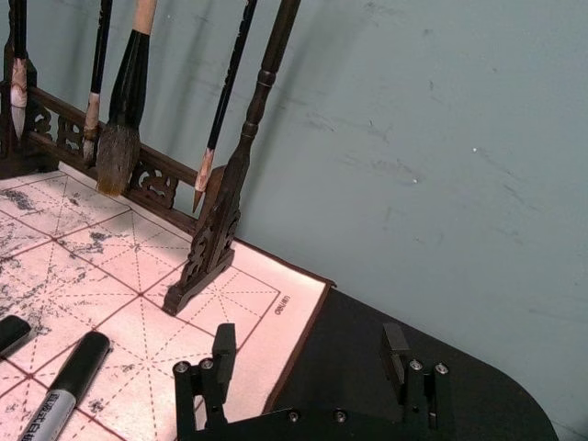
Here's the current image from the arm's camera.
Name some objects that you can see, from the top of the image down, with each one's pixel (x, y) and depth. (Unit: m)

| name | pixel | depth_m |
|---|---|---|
| calligraphy brush | [18, 95] | 0.336 |
| calligraphy brush | [92, 117] | 0.319 |
| wooden brush stand | [52, 134] | 0.410 |
| calligraphy brush | [118, 149] | 0.303 |
| white calligraphy practice mat | [75, 260] | 0.323 |
| black marker pen | [71, 384] | 0.216 |

